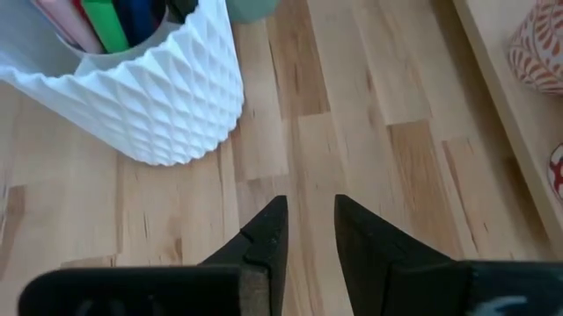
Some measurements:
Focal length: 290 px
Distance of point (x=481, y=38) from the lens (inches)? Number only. 8.7
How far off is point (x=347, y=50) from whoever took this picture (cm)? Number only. 26.9
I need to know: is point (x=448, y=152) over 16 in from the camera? No.
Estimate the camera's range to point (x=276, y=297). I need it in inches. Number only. 2.7
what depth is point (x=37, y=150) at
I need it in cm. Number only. 23.3
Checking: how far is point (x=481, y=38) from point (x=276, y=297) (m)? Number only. 0.254
